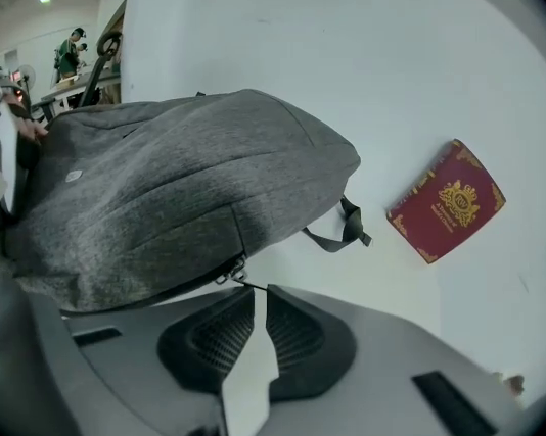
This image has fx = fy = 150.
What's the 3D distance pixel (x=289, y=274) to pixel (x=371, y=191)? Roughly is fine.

31cm

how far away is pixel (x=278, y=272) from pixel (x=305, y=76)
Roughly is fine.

43cm

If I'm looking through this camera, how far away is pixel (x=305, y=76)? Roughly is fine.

29cm

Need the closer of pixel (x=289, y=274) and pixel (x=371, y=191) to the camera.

pixel (x=289, y=274)

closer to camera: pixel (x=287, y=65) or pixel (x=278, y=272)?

pixel (x=278, y=272)

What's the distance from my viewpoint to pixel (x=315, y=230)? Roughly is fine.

21cm

